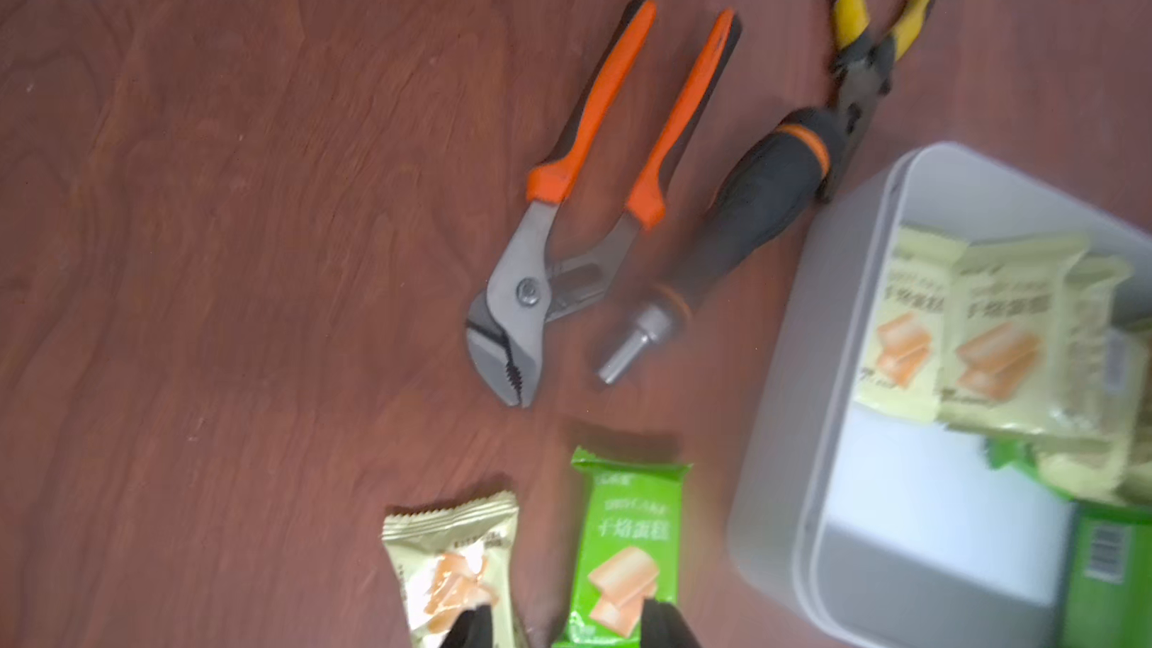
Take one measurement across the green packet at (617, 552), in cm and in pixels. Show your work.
Actual size ≈ 4.1 cm
Edges: (579, 549), (678, 559)
Apparent size = √((678 - 579)² + (559 - 549)²) = 100 px
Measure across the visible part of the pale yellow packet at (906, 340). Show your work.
Actual size ≈ 8.7 cm
Edges: (894, 416), (925, 231)
Apparent size = √((925 - 894)² + (416 - 231)²) = 188 px
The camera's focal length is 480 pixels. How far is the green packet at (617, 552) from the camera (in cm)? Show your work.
Distance = focal length · actual size / apparent size = 480 · 4.1 / 100 = 19.7 cm
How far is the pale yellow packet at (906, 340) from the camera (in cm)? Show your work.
Distance = focal length · actual size / apparent size = 480 · 8.7 / 188 = 22.2 cm
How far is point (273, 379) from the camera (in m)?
0.20
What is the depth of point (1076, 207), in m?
0.20
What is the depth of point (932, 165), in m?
0.20
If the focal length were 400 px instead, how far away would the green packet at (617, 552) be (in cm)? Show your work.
Distance = focal length · actual size / apparent size = 400 · 4.1 / 100 = 16.4 cm
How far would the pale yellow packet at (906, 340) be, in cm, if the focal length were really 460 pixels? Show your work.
Distance = focal length · actual size / apparent size = 460 · 8.7 / 188 = 21.3 cm
